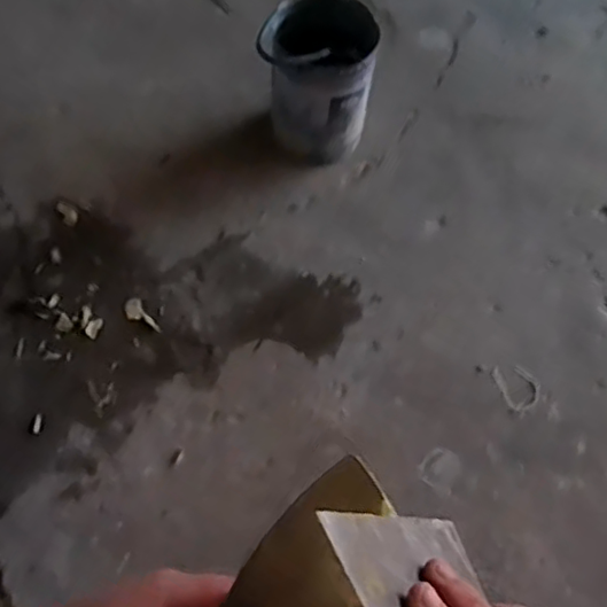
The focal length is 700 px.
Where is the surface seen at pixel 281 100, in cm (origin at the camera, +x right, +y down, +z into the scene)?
(-5.6, -52.8, 185.9)

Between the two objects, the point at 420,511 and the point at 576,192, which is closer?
the point at 420,511

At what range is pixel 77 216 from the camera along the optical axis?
189.7cm

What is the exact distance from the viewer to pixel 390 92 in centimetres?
213.6

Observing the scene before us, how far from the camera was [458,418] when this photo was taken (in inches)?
66.19

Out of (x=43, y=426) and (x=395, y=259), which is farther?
(x=395, y=259)

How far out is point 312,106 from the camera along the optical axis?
5.975ft

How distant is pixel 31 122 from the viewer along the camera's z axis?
2015mm

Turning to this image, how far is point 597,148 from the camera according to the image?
2.083m

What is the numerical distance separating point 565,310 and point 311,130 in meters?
0.824

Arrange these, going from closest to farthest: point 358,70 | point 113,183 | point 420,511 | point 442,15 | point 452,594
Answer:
point 452,594, point 420,511, point 358,70, point 113,183, point 442,15

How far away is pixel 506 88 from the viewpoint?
7.110 ft

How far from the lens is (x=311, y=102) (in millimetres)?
1814

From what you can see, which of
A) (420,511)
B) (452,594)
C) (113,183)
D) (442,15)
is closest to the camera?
(452,594)

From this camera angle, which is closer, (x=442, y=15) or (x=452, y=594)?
(x=452, y=594)

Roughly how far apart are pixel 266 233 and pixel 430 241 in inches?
17.52

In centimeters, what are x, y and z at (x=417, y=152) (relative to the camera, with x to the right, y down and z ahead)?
(32.8, -43.5, 203.2)

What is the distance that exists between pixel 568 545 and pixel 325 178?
1.134 meters

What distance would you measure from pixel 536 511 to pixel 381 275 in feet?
2.303

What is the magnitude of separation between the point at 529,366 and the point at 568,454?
24.0cm

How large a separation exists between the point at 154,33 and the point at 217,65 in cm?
22.0

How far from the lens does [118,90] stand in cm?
210.4

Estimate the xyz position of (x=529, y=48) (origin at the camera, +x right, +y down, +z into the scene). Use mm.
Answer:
(724, -813, 2262)
